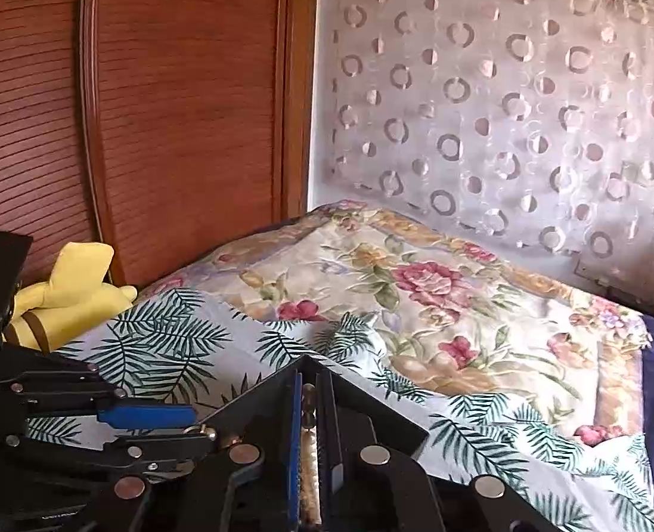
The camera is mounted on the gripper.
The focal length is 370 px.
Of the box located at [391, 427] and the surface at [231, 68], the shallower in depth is the box located at [391, 427].
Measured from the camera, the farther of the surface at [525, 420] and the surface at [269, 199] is the surface at [269, 199].
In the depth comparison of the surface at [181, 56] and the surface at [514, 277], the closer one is the surface at [181, 56].
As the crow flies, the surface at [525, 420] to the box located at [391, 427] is 50.2 cm.
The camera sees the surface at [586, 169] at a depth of 146.2 cm.
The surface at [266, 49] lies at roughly 108.3 cm from the camera.
